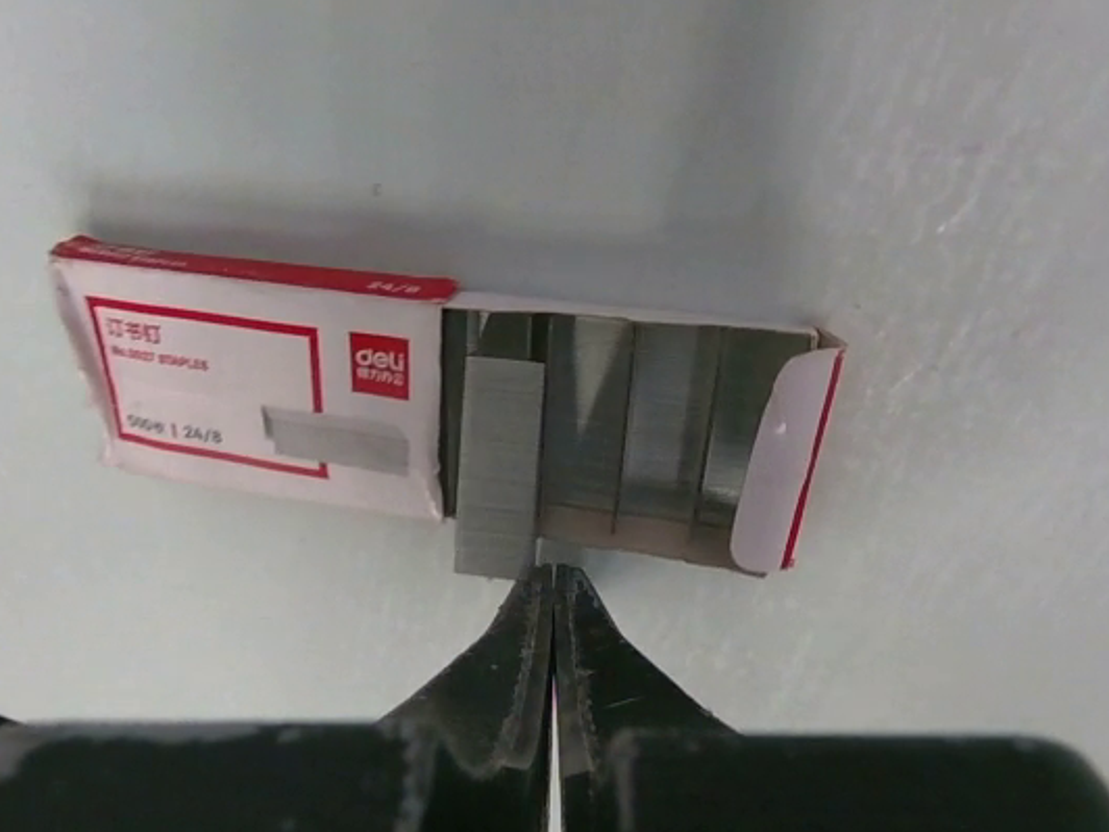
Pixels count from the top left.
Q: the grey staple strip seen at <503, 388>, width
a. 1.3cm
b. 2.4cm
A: a
